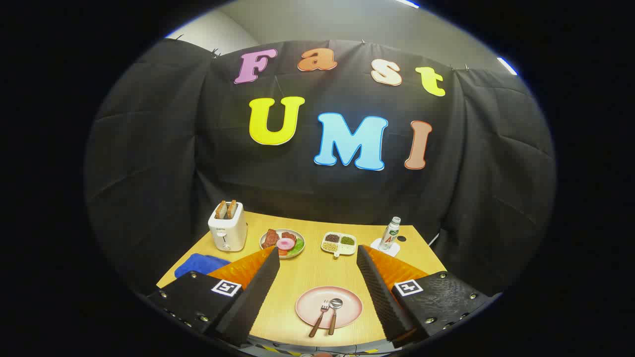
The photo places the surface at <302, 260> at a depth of 0.585 metres.
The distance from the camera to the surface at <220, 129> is 0.761 metres.
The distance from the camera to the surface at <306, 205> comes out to 0.894 metres.
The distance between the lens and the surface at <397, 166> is 0.814 metres.
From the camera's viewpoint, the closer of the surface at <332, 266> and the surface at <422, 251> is the surface at <332, 266>.
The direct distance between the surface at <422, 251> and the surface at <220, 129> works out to 1.355 metres.
